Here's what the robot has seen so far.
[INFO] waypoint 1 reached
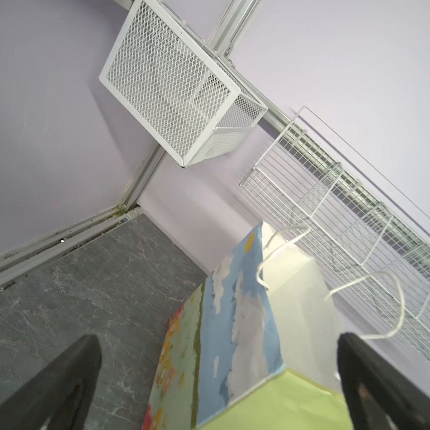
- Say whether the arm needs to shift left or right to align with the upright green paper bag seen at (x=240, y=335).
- right
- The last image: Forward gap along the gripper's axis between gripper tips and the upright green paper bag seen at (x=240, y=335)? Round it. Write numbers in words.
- four inches
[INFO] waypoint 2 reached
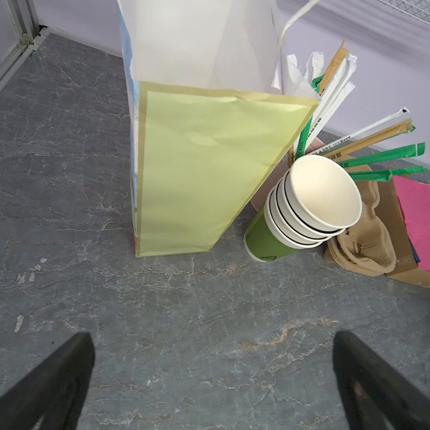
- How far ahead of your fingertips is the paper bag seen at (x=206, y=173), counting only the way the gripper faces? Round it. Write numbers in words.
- five inches
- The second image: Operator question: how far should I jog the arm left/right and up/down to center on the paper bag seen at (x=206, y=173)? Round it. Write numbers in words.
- right by zero inches; up by one inch
